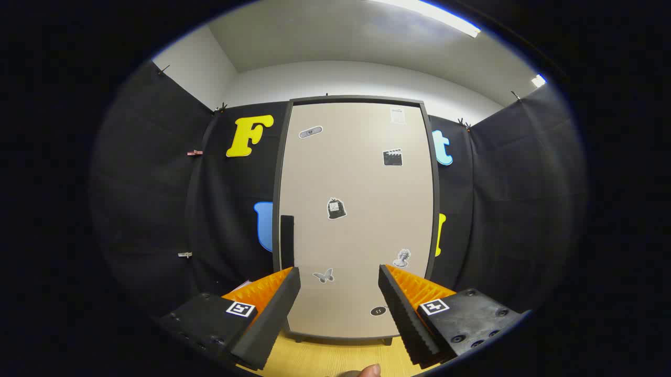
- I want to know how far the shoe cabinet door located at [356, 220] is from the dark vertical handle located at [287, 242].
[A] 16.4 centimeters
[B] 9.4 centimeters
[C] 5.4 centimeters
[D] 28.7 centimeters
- [A]
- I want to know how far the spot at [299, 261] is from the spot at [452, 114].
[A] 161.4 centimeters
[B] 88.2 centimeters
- [A]
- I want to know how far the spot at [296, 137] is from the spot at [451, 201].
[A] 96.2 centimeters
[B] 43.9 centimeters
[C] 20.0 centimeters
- [A]
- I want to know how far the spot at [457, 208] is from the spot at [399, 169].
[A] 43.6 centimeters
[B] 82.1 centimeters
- [B]
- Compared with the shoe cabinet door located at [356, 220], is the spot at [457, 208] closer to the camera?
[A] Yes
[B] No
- [B]
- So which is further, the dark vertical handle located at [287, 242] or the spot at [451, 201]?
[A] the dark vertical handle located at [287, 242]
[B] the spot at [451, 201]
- [B]
